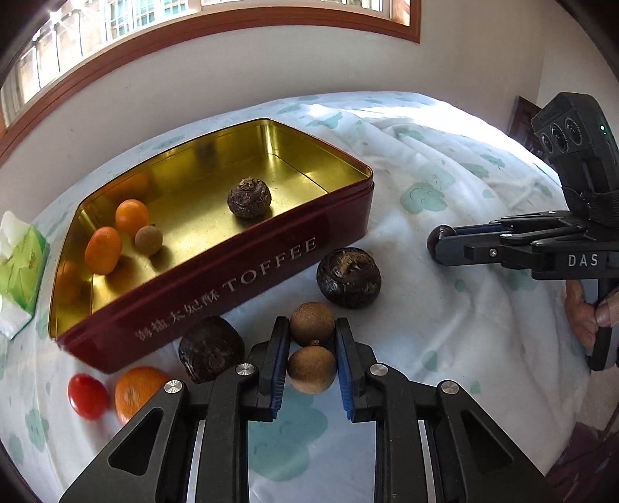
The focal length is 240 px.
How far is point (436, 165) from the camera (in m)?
0.24
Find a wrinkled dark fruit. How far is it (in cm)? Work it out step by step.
Position in the image: (349, 280)
Endpoints: (335, 250), (363, 307)
Span in pixels = sqrt((363 - 335)^2 + (307 - 250)^2) = 64 px
Actual span ≈ 3.6 cm
Distance = focal length * actual span / span in pixels = 240 * 3.6 / 64 = 13.5 cm
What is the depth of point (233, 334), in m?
0.11
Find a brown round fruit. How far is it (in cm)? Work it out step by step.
Position in the image: (312, 322)
Endpoints: (289, 326), (334, 320)
Span in pixels = sqrt((334 - 289)^2 + (326 - 320)^2) = 45 px
Actual span ≈ 2.2 cm
Distance = focal length * actual span / span in pixels = 240 * 2.2 / 45 = 11.7 cm
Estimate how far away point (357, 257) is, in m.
0.13
